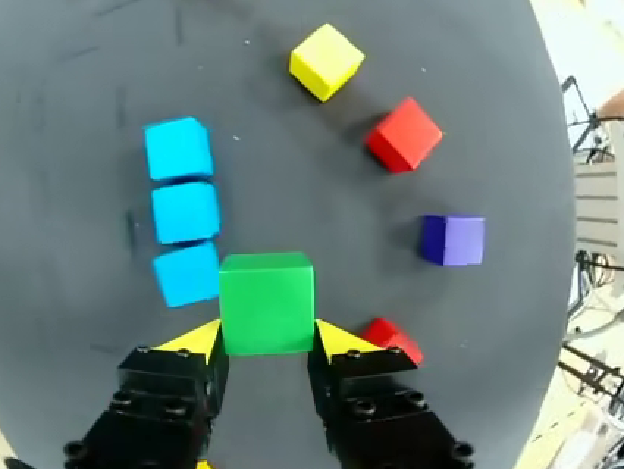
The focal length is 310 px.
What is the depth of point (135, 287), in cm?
19.4
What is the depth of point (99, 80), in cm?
19.2
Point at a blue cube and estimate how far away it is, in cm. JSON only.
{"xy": [176, 141], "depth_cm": 16.0}
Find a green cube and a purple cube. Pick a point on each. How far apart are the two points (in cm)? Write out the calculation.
Green cube: at (265, 288), depth ≈ 9.6 cm
Purple cube: at (454, 237), depth ≈ 15.6 cm
Offset across the image ≈ 11.0 cm
Depth offset = 15.6 − 9.6 = 6.0 cm
Total distance = √(offset across the image² + depth offset²) = √(11.0² + 6.0²) = 12.5 cm
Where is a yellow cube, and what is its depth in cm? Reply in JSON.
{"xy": [323, 61], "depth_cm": 15.6}
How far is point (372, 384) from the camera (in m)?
0.065
